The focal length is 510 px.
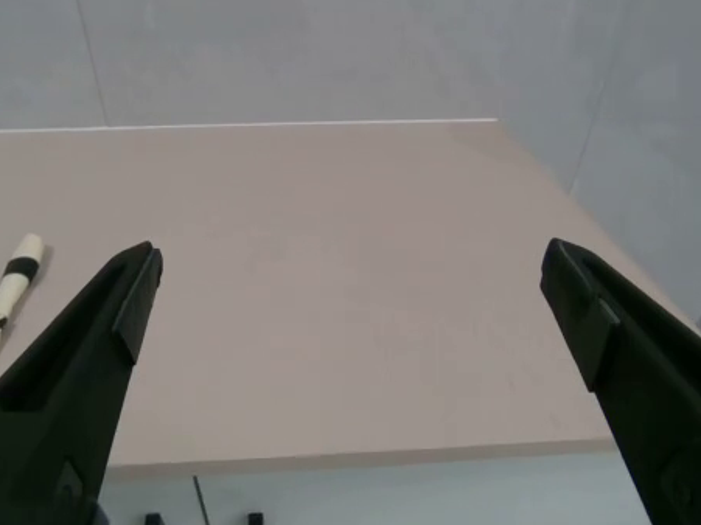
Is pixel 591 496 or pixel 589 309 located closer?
pixel 589 309

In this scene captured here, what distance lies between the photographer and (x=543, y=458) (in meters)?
0.383

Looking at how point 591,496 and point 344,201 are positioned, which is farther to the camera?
point 344,201

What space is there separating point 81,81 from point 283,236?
44.5 cm

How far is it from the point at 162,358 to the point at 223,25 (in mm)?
508

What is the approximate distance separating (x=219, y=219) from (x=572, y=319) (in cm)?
47.0

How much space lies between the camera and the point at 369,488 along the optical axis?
1.291ft

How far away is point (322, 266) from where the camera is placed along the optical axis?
493mm

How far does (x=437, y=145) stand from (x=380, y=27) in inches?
7.83

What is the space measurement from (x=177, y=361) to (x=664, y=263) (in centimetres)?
107.9

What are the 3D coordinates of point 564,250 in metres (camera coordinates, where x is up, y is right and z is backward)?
(0.003, 0.049, -0.120)

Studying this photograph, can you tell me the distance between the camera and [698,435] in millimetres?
77

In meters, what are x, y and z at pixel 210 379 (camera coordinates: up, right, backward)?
(-0.091, -0.109, -0.387)

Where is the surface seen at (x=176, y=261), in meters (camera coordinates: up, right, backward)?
(0.001, -0.171, -0.487)

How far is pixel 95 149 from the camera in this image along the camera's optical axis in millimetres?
640

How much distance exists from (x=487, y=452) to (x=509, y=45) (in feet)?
2.067

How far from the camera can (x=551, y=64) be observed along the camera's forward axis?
80.2 cm

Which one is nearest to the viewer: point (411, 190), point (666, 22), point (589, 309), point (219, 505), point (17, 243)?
point (589, 309)

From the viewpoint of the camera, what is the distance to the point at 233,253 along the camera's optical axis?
19.67 inches

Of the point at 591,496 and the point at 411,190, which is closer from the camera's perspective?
the point at 591,496

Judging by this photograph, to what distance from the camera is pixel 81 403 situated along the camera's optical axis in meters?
0.079

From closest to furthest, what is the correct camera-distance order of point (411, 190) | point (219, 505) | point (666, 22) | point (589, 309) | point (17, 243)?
point (589, 309), point (219, 505), point (17, 243), point (411, 190), point (666, 22)

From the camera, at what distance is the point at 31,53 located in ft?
2.250
